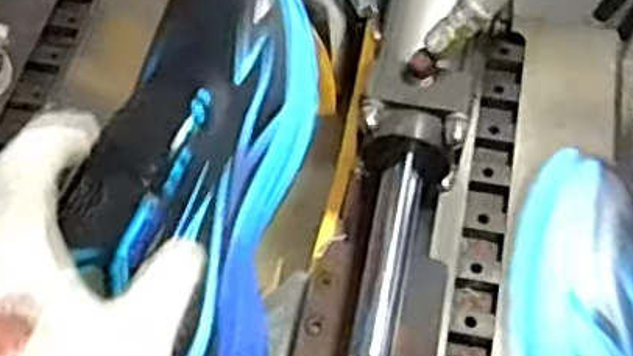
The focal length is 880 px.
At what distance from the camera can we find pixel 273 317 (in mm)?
571

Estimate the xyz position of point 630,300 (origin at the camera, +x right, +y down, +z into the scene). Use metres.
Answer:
(0.118, 0.046, 0.335)

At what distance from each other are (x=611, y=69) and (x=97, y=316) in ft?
1.615

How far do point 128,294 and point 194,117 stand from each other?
0.293 feet

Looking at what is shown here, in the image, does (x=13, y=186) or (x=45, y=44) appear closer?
(x=13, y=186)

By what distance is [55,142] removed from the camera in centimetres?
35.5

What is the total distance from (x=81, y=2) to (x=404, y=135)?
1.119ft

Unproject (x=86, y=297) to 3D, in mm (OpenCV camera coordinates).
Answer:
(-91, 47, 348)

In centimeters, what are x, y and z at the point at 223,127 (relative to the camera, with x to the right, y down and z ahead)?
(-4.4, -2.4, 41.3)

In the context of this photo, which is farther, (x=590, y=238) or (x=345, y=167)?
(x=345, y=167)

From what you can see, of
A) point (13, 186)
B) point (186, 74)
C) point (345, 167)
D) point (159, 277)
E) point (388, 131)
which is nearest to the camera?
point (13, 186)

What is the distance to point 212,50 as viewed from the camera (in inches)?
16.72

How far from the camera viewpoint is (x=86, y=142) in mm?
374

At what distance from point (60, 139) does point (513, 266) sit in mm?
187

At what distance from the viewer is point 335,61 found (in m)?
0.760

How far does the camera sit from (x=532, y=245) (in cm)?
34.0

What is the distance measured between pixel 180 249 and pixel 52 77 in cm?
35.4

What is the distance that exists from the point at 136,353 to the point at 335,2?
47.6 cm

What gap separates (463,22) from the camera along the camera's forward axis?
51.7 centimetres

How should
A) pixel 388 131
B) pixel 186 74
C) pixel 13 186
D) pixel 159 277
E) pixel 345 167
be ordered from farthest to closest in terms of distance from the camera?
pixel 345 167 → pixel 388 131 → pixel 186 74 → pixel 159 277 → pixel 13 186

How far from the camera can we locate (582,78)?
0.696 meters

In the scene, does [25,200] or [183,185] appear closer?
[25,200]

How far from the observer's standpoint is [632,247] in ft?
1.136
